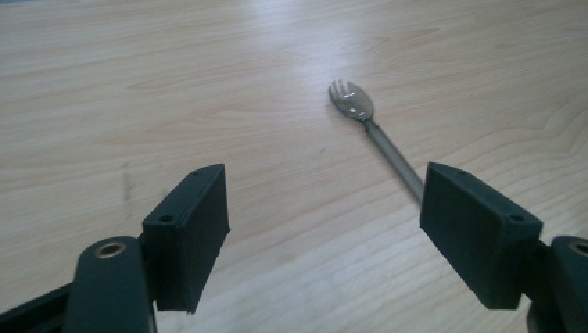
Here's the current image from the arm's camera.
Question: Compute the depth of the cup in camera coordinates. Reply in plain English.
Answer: I can't spot any cup.

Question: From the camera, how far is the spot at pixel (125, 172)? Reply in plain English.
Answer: Roughly 18.9 centimeters from the viewpoint.

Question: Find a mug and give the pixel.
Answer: The camera can't see the mug from here.

